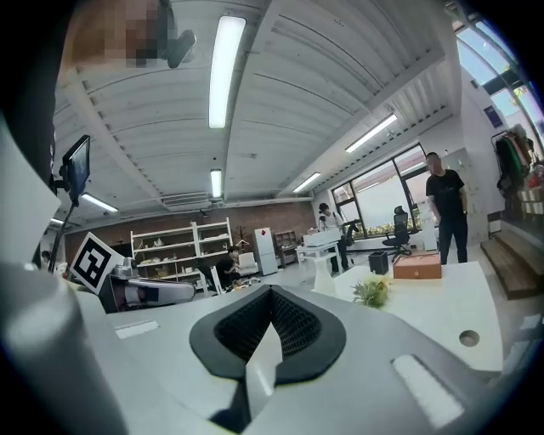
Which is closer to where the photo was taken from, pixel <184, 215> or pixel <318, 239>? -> pixel <318, 239>
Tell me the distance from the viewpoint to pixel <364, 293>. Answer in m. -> 0.39
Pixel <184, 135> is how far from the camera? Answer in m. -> 1.54
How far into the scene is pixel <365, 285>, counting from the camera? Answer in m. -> 0.39
